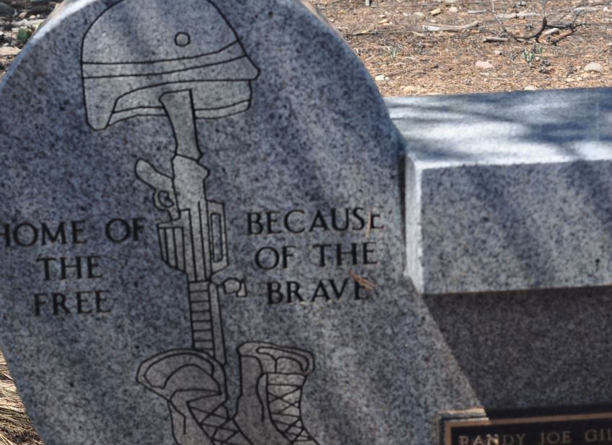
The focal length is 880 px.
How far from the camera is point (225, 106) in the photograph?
2541mm

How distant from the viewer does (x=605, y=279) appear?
248cm

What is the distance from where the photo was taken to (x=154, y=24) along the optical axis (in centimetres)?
248

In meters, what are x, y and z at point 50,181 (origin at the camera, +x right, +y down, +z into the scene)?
(-0.74, -0.12, 2.57)

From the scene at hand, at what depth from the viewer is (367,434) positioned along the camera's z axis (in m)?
2.81

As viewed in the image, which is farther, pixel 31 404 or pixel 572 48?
pixel 572 48

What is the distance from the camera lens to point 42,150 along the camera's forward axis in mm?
2549

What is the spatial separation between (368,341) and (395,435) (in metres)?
0.34

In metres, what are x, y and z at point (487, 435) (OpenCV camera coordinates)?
(0.58, 0.68, 2.78)

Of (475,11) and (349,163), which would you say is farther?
(475,11)

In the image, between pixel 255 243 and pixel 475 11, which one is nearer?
pixel 255 243

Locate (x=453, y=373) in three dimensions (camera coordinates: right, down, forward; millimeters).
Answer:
(463, 474, 2743)

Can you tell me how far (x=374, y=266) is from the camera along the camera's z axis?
267 centimetres

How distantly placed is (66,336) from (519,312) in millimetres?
1395

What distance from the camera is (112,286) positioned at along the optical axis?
2.67 meters

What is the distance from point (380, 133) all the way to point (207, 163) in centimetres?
51

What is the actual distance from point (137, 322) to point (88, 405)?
0.32m

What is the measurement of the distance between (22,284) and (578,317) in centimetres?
170

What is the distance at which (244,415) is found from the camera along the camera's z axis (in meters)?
2.79

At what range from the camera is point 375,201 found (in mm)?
2611

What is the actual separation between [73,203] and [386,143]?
3.07 feet
